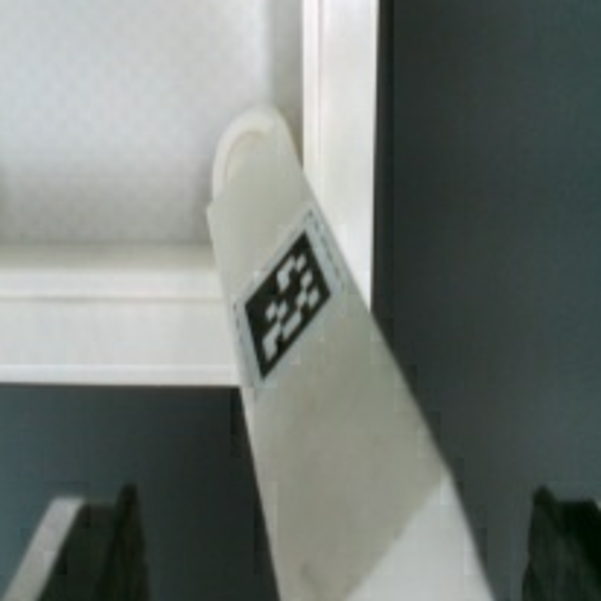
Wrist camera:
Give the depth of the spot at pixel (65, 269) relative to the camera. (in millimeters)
187 mm
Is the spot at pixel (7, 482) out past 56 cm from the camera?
no
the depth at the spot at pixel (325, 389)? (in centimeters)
9.4 cm
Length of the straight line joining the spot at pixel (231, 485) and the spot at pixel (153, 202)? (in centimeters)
8.7 cm
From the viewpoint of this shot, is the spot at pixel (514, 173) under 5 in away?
no
